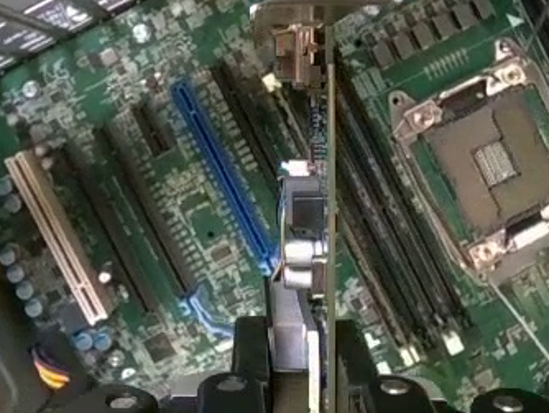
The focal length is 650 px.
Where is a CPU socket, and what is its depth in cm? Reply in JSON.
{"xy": [498, 157], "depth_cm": 30.2}
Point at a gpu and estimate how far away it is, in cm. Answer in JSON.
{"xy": [304, 232], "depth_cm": 14.6}
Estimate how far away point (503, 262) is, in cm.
29.4
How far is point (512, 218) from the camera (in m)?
0.301
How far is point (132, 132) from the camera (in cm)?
30.5
